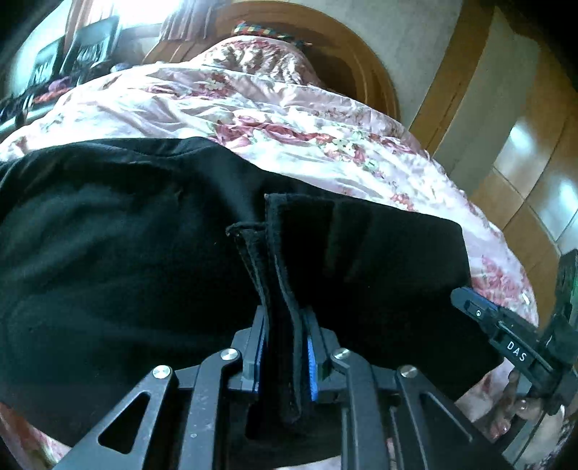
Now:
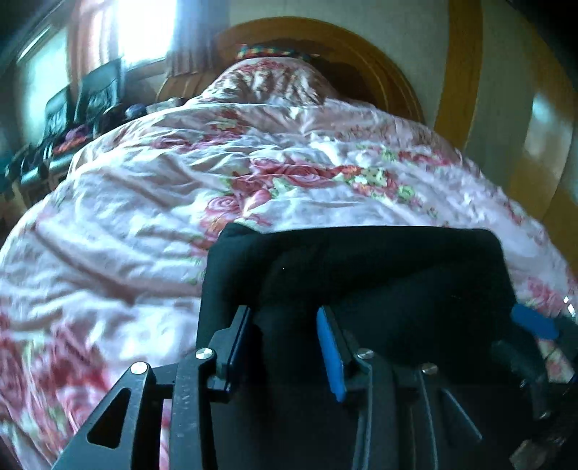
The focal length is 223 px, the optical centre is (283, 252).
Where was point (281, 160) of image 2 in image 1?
[262, 119]
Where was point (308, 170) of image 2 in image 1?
[285, 130]
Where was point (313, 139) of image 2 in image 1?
[292, 112]
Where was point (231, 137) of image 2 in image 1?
[216, 97]
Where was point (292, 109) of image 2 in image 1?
[276, 83]
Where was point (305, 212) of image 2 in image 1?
[279, 158]
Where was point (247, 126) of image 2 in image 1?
[232, 91]
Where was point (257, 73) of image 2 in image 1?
[247, 50]
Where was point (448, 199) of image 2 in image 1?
[409, 179]
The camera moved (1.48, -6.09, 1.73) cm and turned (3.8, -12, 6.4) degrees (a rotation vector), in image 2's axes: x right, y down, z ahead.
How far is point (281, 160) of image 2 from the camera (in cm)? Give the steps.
Same point in image 1: (262, 119)
Lens distortion: too large to triangulate
Estimated depth: about 35.7 cm
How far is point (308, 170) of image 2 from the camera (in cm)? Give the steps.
Same point in image 1: (285, 130)
Lens distortion: too large to triangulate
Estimated depth: about 34.4 cm
